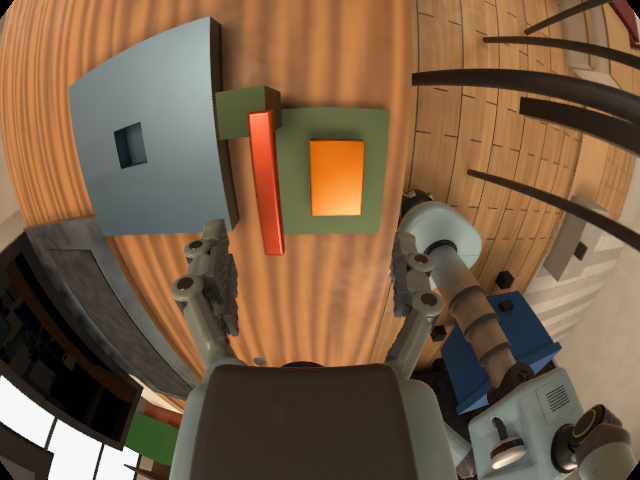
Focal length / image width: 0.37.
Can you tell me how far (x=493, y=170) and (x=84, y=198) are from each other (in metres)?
1.626

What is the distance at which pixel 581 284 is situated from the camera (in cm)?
164.0

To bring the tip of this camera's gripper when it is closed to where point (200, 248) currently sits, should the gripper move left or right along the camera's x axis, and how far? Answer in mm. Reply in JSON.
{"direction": "left", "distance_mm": 54}

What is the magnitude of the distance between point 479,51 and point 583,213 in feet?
3.048

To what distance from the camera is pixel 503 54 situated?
0.662m

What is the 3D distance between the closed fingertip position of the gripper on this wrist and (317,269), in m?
0.217

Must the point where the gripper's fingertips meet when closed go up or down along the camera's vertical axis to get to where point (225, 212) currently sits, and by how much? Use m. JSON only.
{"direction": "up", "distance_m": 0.038}

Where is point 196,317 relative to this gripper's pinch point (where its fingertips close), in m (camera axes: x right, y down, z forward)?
(-0.038, 0.022, -0.075)

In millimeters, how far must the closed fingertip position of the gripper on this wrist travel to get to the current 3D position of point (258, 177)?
67

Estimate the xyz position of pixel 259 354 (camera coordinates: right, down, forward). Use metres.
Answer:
(-0.144, 0.273, 0.500)

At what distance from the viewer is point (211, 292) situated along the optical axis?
97mm

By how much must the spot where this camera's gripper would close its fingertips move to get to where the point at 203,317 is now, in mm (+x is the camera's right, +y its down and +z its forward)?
(-35, 22, -75)

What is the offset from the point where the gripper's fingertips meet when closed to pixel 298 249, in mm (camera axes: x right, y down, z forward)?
(-26, 9, 193)

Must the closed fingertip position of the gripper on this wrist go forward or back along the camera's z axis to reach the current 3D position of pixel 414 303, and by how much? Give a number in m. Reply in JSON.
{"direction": "back", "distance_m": 0.054}

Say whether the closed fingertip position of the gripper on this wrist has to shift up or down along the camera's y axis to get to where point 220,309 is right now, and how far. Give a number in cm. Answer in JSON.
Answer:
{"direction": "down", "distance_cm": 3.0}

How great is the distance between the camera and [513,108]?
81.7 centimetres

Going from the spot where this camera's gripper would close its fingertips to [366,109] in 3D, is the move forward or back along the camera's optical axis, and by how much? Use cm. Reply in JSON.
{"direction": "forward", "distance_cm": 8.1}

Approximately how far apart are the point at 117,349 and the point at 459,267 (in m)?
1.315

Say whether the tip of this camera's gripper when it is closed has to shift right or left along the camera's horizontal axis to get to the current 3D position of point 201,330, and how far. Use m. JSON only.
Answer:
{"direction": "left", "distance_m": 0.034}

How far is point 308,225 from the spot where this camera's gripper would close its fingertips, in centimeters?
16.1
